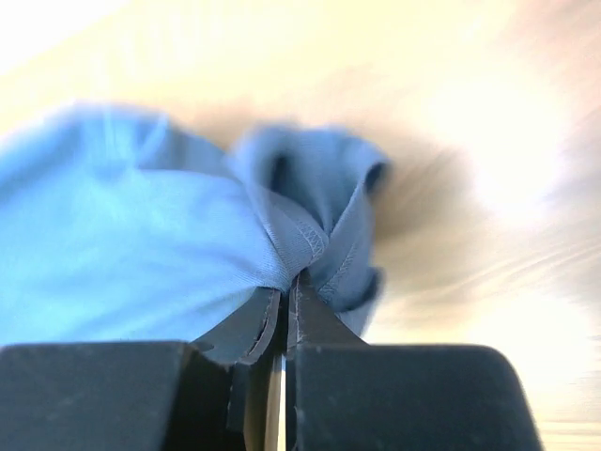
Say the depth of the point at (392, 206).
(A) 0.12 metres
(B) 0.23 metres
B
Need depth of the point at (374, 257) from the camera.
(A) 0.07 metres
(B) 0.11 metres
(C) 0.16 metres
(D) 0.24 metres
D
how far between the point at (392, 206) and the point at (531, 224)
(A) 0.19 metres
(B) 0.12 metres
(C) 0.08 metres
C
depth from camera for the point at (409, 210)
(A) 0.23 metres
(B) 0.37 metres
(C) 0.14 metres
A
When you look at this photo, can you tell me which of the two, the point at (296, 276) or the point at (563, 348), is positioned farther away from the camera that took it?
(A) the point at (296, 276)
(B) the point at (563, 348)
B
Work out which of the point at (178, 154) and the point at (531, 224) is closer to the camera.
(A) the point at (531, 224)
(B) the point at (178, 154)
A
